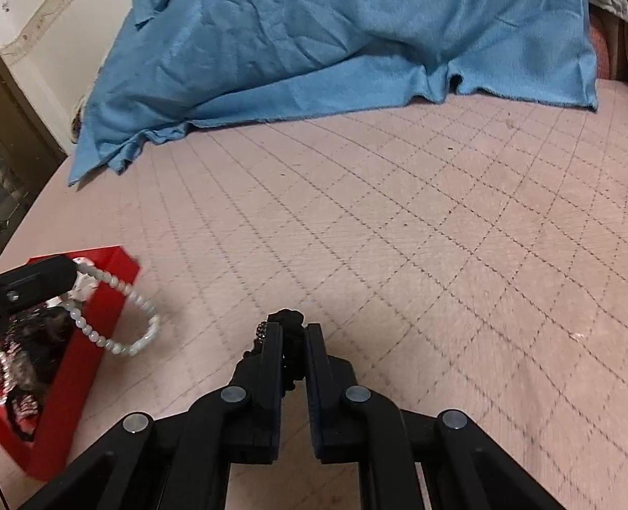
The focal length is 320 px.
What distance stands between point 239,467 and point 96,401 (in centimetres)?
14.3

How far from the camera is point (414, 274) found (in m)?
0.202

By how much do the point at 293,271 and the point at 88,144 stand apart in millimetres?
608

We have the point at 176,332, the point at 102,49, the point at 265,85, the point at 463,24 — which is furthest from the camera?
the point at 102,49

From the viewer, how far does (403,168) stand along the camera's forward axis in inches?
10.55

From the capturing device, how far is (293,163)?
1.038ft

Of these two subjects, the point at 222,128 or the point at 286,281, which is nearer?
the point at 286,281

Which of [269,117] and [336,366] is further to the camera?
[269,117]

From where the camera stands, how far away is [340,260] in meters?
0.226

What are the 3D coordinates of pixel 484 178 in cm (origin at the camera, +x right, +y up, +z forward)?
(14.6, 6.4, 23.4)

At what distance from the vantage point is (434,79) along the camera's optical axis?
1.131 ft

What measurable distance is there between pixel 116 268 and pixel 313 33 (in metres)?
0.374

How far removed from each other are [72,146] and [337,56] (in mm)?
1182

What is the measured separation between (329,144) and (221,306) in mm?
203

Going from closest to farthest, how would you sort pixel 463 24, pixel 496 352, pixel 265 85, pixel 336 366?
1. pixel 336 366
2. pixel 496 352
3. pixel 463 24
4. pixel 265 85

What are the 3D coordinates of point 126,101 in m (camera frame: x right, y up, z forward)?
(-0.342, 0.286, 0.456)

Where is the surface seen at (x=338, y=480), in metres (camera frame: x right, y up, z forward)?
(0.015, -0.116, 0.132)

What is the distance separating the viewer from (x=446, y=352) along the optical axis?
164mm

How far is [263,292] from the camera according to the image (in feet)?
0.742

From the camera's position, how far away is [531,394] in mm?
130

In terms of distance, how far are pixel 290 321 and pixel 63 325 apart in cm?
20.5

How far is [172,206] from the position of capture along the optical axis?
334mm

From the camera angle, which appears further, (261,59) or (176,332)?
(261,59)
